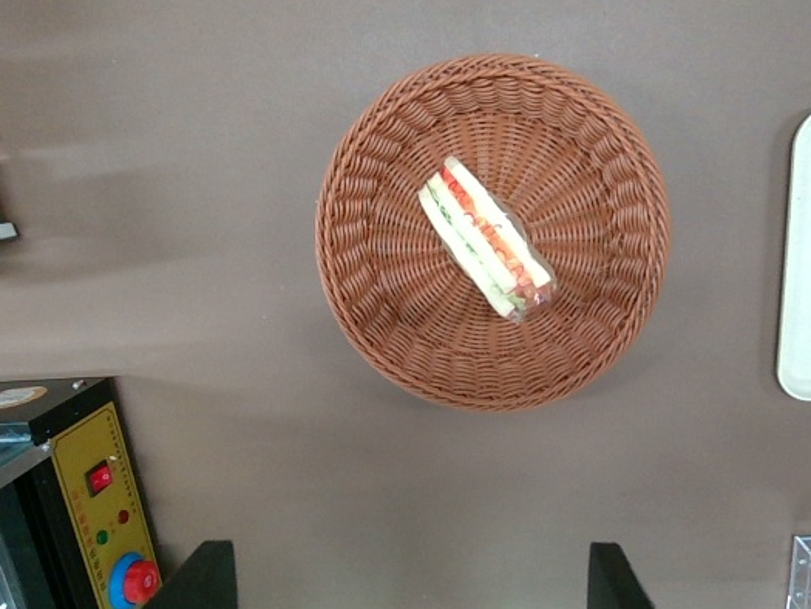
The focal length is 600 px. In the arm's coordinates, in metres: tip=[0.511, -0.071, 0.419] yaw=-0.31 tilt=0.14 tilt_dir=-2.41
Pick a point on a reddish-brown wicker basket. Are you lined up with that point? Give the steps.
Reddish-brown wicker basket: pixel (365, 241)
Going straight down, the gripper lands at: (476, 290)
Gap right in the image ≈ -0.103 m
Gap up in the image ≈ 0.045 m
Image right, in the arm's axes = (cos(yaw), sin(yaw)) = (cos(-0.31), sin(-0.31)) = (0.952, -0.305)
Image up, in the arm's axes = (-sin(yaw), cos(yaw)) = (0.305, 0.952)
Move = gap right × image right + gap up × image up = -0.103 × (0.952, -0.305) + 0.045 × (0.305, 0.952) = (-0.084, 0.074) m
Goal = tip + move = (0.511, -0.071) + (-0.084, 0.074) = (0.427, 0.003) m
Distance to move = √((-0.084)² + 0.074²) = 0.112 m
Lined up (within 0.02 m)? 0.112 ≥ 0.02, so no
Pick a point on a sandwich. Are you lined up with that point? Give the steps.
Sandwich: pixel (488, 238)
Going straight down, the gripper lands at: (476, 290)
Gap right in the image ≈ 0.012 m
Gap up in the image ≈ 0.054 m
Image right, in the arm's axes = (cos(yaw), sin(yaw)) = (cos(-0.31), sin(-0.31)) = (0.952, -0.305)
Image up, in the arm's axes = (-sin(yaw), cos(yaw)) = (0.305, 0.952)
Move = gap right × image right + gap up × image up = 0.012 × (0.952, -0.305) + 0.054 × (0.305, 0.952) = (0.028, 0.048) m
Goal = tip + move = (0.511, -0.071) + (0.028, 0.048) = (0.539, -0.023) m
Distance to move = √(0.028² + 0.048²) = 0.056 m
Lined up (within 0.02 m)? 0.056 ≥ 0.02, so no
